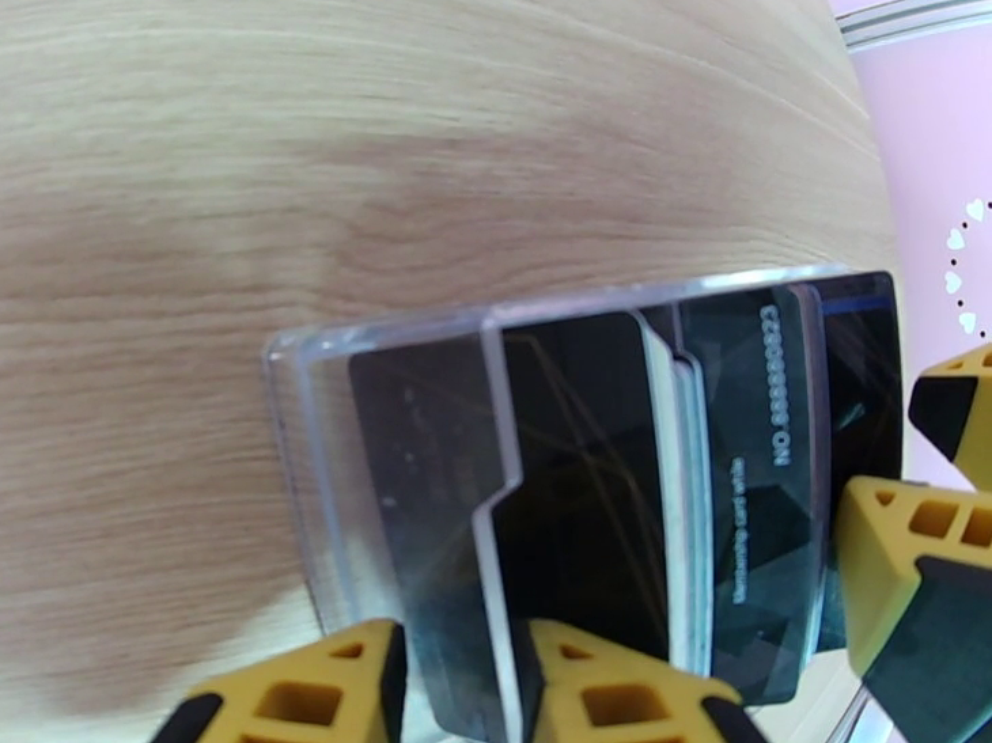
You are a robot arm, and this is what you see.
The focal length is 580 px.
how far ahead along the gripper direction is the rack seen at 313,481
A) 11 mm B) 51 mm C) 24 mm
C
Give the lateral move that would center the gripper on the rack seen at 313,481.
A) right 29 mm B) left 29 mm
B
As viewed from the wrist camera, by how much is the rack seen at 313,481 above or below the gripper's line? Roughly is fine.
up 16 mm
